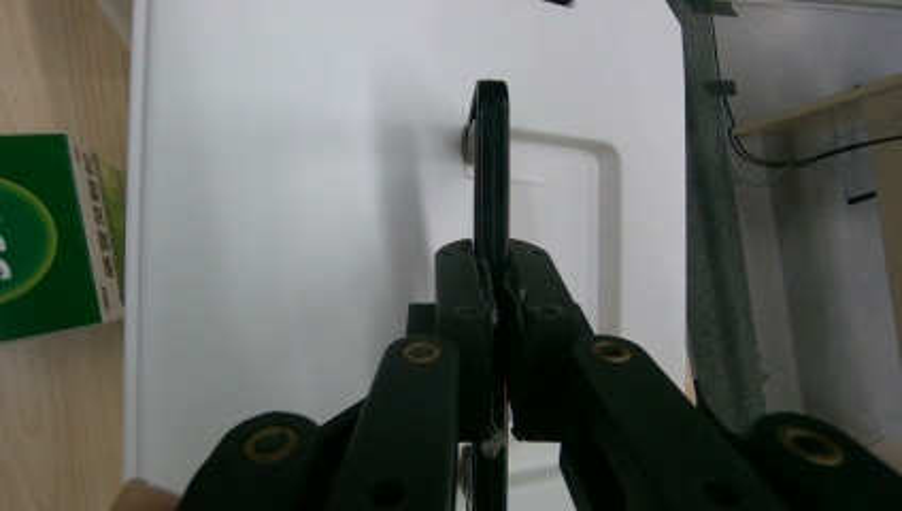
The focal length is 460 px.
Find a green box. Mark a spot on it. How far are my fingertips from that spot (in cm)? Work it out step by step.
Where the fingertips would meet: at (486, 282), depth ~ 11.2 cm
Green box: at (60, 186), depth ~ 19.7 cm
Forward = object depth - fingertip depth = 19.7 - 11.2 = 8.5 cm
Right of the fingertips ~ -17.6 cm
Down from the fingertips ~ -3.6 cm
Total distance = sqrt(forward**2 + right**2 + down**2) = sqrt(8.5**2 + (-17.6)**2 + (-3.6)**2) = 19.9 cm
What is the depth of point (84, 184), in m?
0.207
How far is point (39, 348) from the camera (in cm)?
25.1
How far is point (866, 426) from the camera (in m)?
1.575
